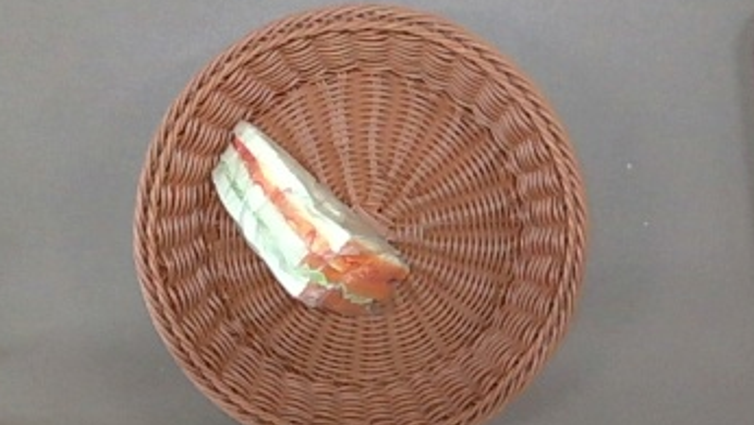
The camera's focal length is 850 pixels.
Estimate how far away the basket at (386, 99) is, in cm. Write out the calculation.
Real size ≈ 29.1 cm
Edge pixels: (136, 231), (587, 231)
Size in pixels = 587 - 136 = 451 px
Depth = focal length · real size / size in pixels = 850 · 29.1 / 451 = 54.8 cm
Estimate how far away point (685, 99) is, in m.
0.589
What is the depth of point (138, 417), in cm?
62.6
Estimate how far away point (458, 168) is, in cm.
58.1
